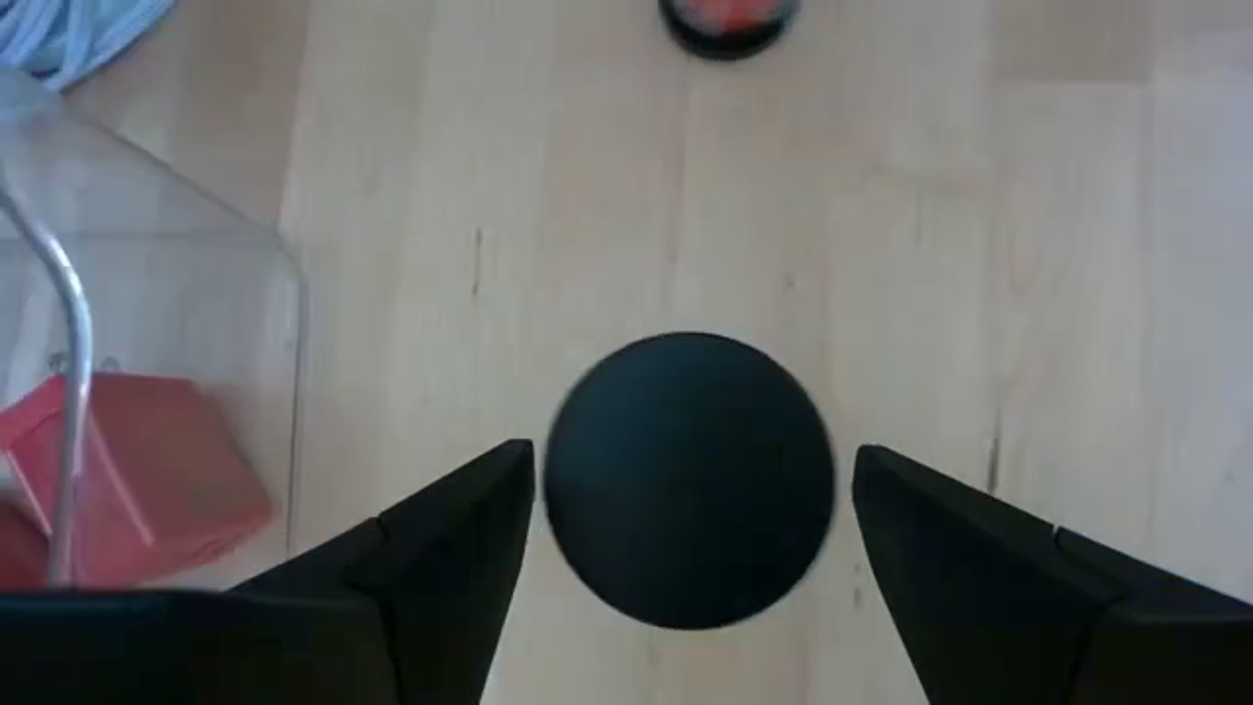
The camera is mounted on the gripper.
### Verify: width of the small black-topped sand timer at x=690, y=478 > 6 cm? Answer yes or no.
No

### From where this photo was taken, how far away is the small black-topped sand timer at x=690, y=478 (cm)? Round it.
10 cm

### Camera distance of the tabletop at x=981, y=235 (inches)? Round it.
8 in

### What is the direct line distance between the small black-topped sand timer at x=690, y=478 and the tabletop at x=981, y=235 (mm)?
149 mm

